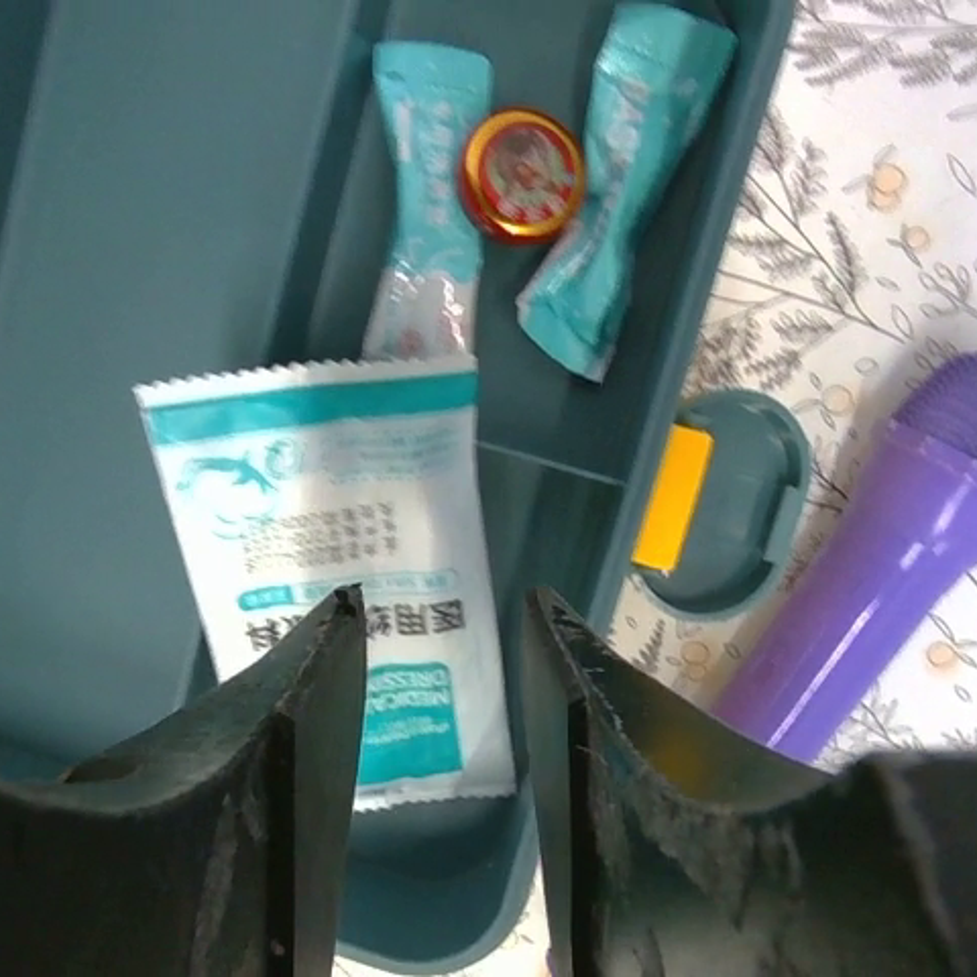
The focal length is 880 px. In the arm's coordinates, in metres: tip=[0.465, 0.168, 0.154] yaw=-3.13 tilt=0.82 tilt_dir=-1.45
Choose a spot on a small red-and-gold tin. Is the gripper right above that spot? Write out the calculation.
Small red-and-gold tin: pixel (526, 174)
Going straight down, the gripper lands at: (461, 577)
Offset right in the picture ~ 0.013 m
Offset up in the picture ~ 0.081 m
Picture right, in the arm's axes = (cos(yaw), sin(yaw)) = (cos(-3.13), sin(-3.13)) = (-1.000, -0.012)
Picture up, in the arm's axes = (-sin(yaw), cos(yaw)) = (0.012, -1.000)
Move = offset right * picture right + offset up * picture up = 0.013 * (-1.000, -0.012) + 0.081 * (0.012, -1.000) = (-0.012, -0.081) m
Target = tip + move = (0.465, 0.168) + (-0.012, -0.081) = (0.453, 0.087) m
Distance to move = sqrt((-0.012)**2 + (-0.081)**2) = 0.082 m
Lined up (within 0.02 m)? 0.082 >= 0.02, so no
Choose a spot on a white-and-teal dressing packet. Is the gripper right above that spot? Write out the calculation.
White-and-teal dressing packet: pixel (318, 540)
Going straight down, the gripper lands at: (461, 577)
Offset right in the picture ~ -0.028 m
Offset up in the picture ~ 0.008 m
Picture right, in the arm's axes = (cos(yaw), sin(yaw)) = (cos(-3.13), sin(-3.13)) = (-1.000, -0.012)
Picture up, in the arm's axes = (-sin(yaw), cos(yaw)) = (0.012, -1.000)
Move = offset right * picture right + offset up * picture up = -0.028 * (-1.000, -0.012) + 0.008 * (0.012, -1.000) = (0.028, -0.008) m
Target = tip + move = (0.465, 0.168) + (0.028, -0.008) = (0.493, 0.160) m
Distance to move = sqrt(0.028**2 + (-0.008)**2) = 0.029 m
Lined up (within 0.02 m)? 0.029 >= 0.02, so no
